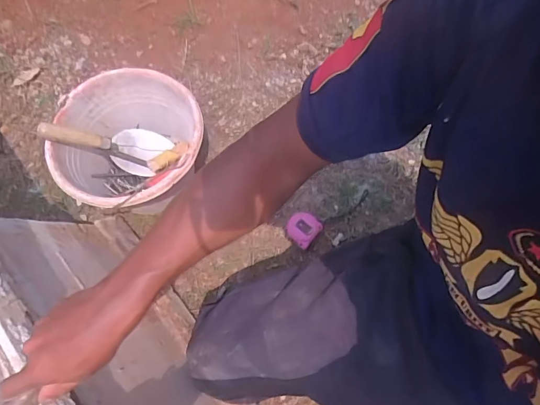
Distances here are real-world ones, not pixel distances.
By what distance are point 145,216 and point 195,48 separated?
0.433 metres

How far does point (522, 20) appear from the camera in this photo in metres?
0.213

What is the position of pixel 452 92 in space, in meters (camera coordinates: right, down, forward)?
(0.116, -0.070, 0.259)

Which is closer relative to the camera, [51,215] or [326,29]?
[51,215]

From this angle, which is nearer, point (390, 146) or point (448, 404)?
point (390, 146)

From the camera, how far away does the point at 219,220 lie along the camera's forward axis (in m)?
0.386

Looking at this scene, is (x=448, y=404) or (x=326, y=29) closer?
(x=448, y=404)

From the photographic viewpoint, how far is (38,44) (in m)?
1.057

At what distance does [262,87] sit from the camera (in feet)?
3.207

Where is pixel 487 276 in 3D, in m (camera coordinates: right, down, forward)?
(0.160, 0.054, 0.299)

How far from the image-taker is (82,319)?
366 mm

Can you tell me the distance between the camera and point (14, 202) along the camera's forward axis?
2.989ft

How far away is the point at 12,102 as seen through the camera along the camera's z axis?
1005 millimetres

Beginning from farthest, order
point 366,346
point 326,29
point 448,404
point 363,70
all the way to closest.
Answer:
point 326,29 > point 366,346 > point 448,404 > point 363,70

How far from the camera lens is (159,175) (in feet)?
2.814

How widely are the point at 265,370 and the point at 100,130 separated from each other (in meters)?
0.624

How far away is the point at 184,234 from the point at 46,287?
1.095 feet

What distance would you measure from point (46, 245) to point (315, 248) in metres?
0.497

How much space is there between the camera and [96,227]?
2.655 feet

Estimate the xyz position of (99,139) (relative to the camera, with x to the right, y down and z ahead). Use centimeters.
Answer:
(-32.9, -12.0, 78.2)

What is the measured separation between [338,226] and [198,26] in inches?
23.57

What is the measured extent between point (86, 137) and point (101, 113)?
10.8 centimetres

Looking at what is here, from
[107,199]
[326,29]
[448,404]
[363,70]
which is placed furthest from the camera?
[326,29]
